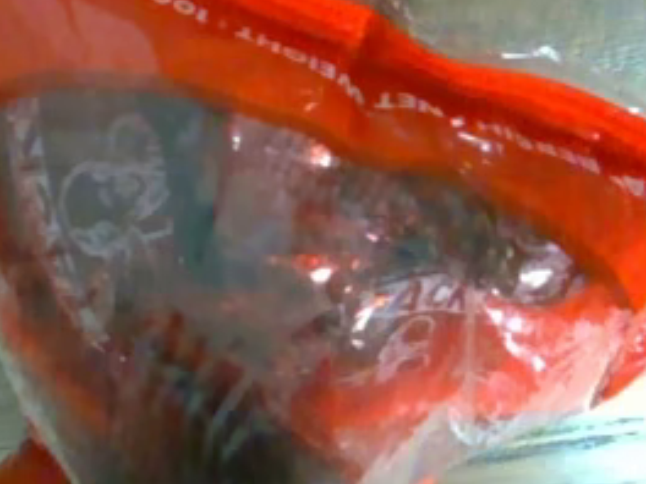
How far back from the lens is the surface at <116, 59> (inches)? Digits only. 3.3
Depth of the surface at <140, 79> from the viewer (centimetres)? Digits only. 8.3
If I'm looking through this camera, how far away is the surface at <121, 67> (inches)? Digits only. 3.3
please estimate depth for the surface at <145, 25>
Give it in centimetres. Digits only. 8.4
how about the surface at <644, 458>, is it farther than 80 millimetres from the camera Yes
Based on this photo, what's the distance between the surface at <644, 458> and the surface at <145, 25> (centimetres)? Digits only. 12.7
